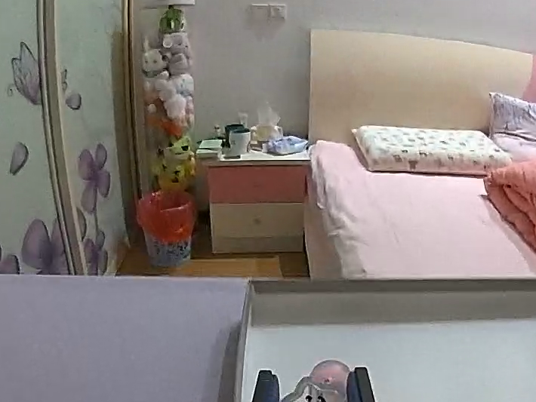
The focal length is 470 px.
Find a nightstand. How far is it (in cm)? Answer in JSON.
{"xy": [257, 194], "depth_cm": 201.7}
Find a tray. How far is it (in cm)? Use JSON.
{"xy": [509, 371], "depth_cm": 35.4}
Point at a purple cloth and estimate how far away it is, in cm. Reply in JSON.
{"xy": [35, 388], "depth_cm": 31.3}
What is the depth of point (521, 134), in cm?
210.0
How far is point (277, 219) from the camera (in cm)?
207.4
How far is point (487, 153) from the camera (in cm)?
187.1
